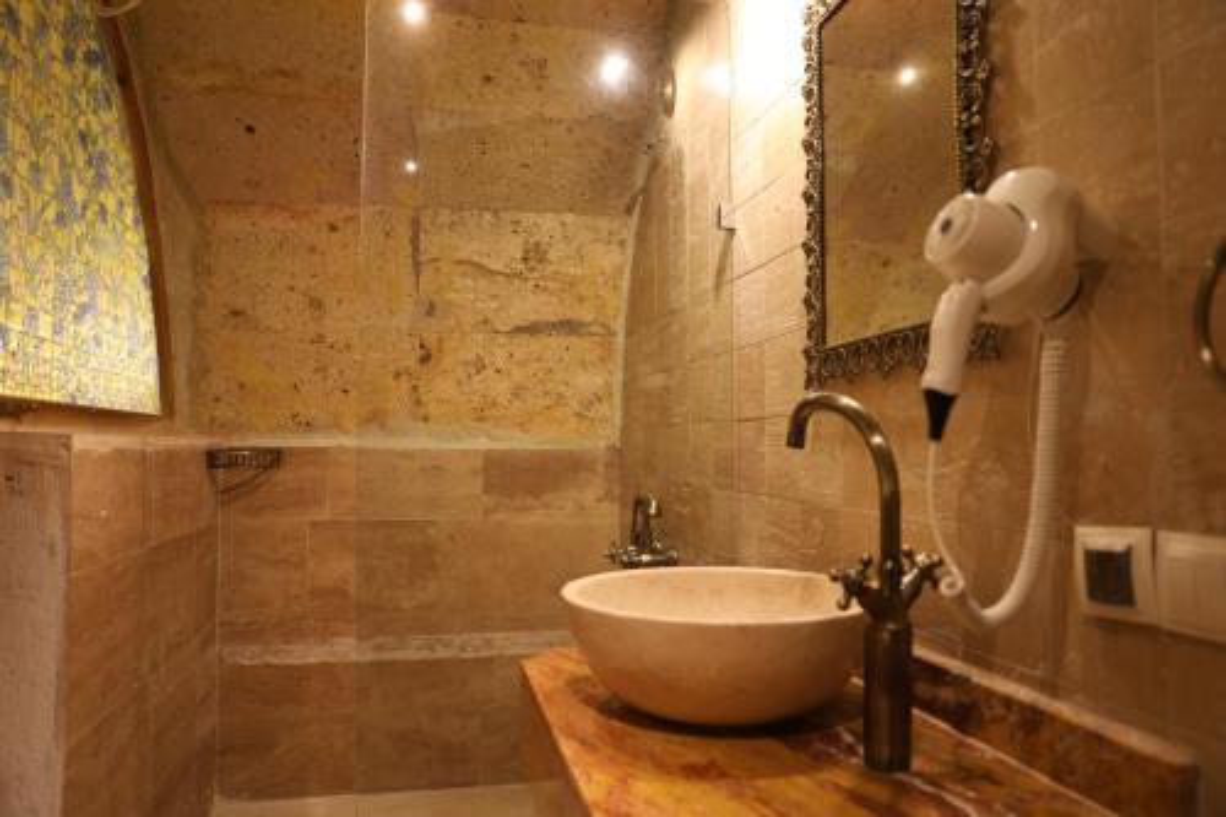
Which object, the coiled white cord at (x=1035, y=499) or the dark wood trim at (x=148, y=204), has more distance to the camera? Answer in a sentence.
For the coiled white cord at (x=1035, y=499) versus the dark wood trim at (x=148, y=204), the deeper object is the dark wood trim.
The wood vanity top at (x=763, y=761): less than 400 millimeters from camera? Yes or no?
No.
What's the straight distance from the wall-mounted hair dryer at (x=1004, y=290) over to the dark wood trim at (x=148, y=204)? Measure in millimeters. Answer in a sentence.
The dark wood trim at (x=148, y=204) lies at a distance from the wall-mounted hair dryer at (x=1004, y=290) of about 2066 millimeters.
